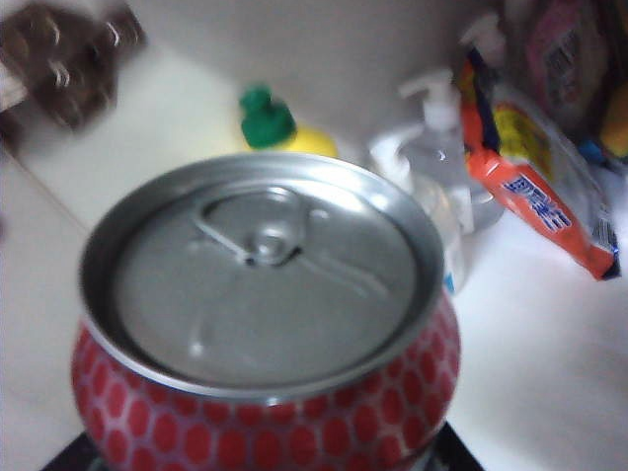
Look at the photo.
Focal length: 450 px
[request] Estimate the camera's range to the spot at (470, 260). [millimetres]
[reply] 421 millimeters
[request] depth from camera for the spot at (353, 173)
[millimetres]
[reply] 108 millimeters
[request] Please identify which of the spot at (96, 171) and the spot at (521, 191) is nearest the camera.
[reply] The spot at (96, 171)
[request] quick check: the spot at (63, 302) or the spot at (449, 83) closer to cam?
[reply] The spot at (63, 302)
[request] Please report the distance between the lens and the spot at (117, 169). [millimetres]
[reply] 208 millimeters
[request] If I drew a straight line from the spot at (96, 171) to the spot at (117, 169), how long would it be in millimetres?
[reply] 10 millimeters
